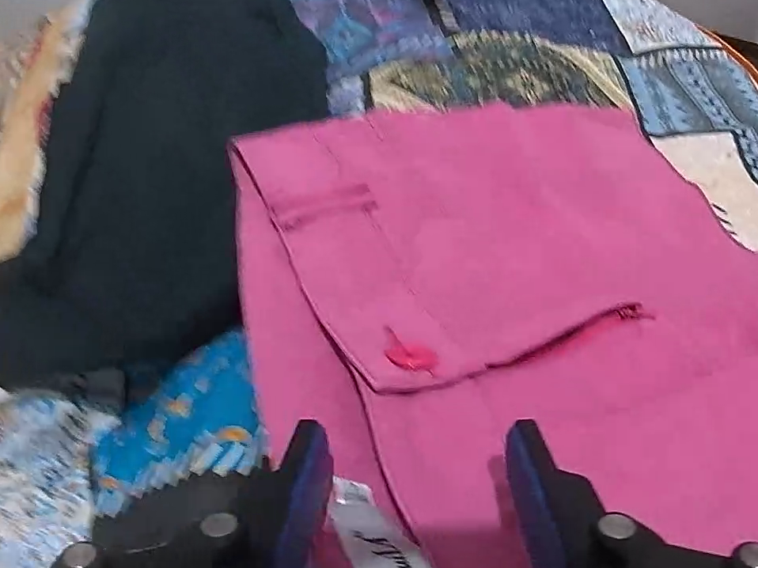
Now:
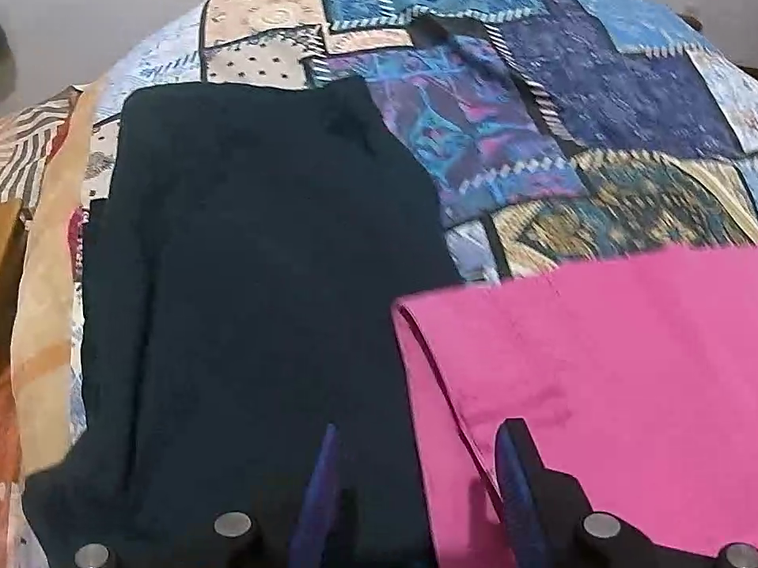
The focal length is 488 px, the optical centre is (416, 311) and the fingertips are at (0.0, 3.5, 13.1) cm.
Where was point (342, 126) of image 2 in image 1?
[261, 14]
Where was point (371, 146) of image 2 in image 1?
[281, 28]
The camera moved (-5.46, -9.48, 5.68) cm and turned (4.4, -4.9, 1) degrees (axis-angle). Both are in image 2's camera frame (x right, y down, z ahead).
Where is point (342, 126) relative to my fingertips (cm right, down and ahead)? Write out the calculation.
Same point in image 1: (261, 14)
Lens distortion: too large to triangulate
Depth ≈ 29.0 cm
Right of the camera ≈ -4.7 cm
Down from the camera ≈ -11.7 cm
From the fingertips = (right, down, depth) - fingertips = (-4.7, -11.7, 29.0) - (0.0, 3.5, 13.1) = (-4.7, -15.2, 15.9) cm
Is that point where the fingertips would close? no
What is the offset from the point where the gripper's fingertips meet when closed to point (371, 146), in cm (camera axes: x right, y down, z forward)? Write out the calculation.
Same point in image 1: (281, 28)
Lens distortion: too large to triangulate
Depth ≈ 28.7 cm
Right of the camera ≈ -2.8 cm
Down from the camera ≈ -10.1 cm
From the fingertips = (right, down, depth) - fingertips = (-2.8, -10.1, 28.7) - (0.0, 3.5, 13.1) = (-2.8, -13.6, 15.6) cm
Is that point where the fingertips would close? no
